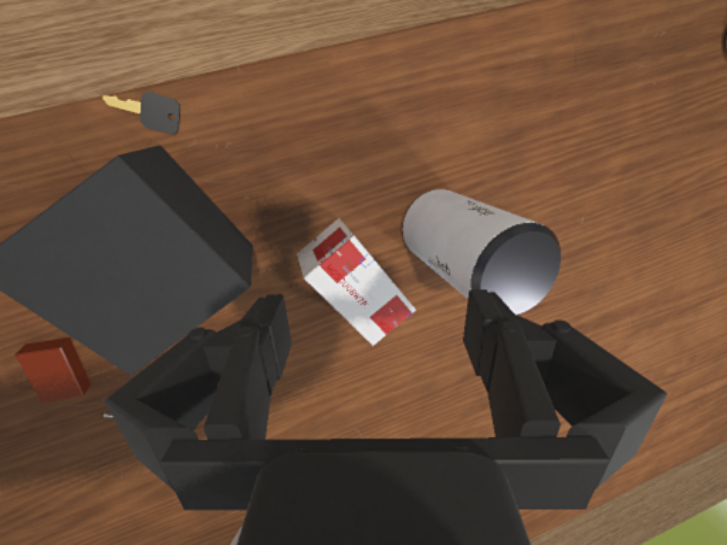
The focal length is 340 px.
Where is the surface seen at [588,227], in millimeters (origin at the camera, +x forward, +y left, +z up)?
(375, -250, 50)

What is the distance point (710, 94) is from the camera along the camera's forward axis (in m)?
0.348

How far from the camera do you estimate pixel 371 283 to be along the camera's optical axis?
0.868ft

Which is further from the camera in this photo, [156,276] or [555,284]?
[555,284]

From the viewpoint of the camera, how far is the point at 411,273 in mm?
335

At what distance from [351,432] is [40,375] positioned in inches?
11.61

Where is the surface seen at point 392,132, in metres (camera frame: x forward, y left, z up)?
(0.276, -0.024, 0.114)

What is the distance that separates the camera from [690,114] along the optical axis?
0.351 m

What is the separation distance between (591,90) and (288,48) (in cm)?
92.0

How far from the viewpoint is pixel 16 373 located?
27.0cm

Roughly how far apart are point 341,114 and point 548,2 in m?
0.189

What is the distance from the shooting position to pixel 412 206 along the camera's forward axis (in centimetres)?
29.7

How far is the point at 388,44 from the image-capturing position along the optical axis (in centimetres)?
25.0

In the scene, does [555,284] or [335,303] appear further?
[555,284]

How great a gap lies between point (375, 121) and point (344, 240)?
10.1 cm

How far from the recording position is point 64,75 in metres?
0.864

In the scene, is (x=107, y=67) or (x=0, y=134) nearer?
(x=0, y=134)
